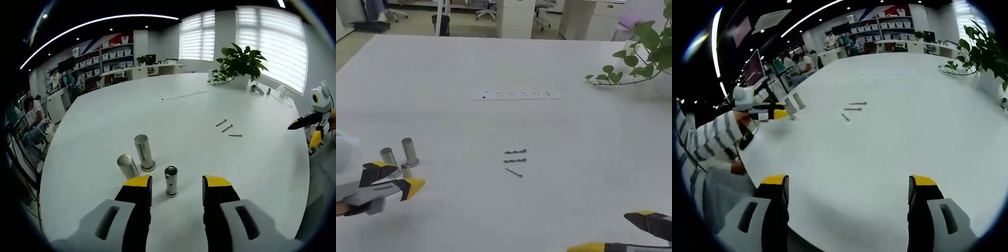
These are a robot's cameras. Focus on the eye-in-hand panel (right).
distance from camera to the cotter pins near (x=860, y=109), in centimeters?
28.8 cm
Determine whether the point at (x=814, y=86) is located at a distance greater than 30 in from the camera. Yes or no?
No
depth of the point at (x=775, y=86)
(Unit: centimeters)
168.1 cm
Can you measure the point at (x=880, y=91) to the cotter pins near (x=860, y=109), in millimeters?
107 mm
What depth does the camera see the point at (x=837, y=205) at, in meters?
0.142 m
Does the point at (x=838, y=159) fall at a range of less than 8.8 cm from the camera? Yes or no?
No
